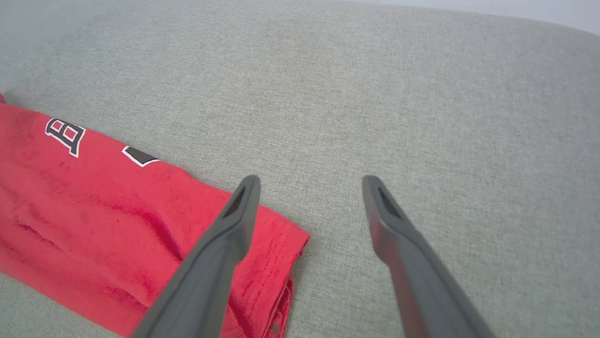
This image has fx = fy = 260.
[request] Tell me the distance from the viewpoint to the garment @ [100, 213]. Use mm. A rough figure will do.
[reply] 214
[request] Please determine whether pixel [315, 253] is closer to the camera than pixel [593, 4].
[reply] yes
[request] what is distance of pixel [113, 295] to the camera
Use mm. A rough figure will do.
[reply] 191
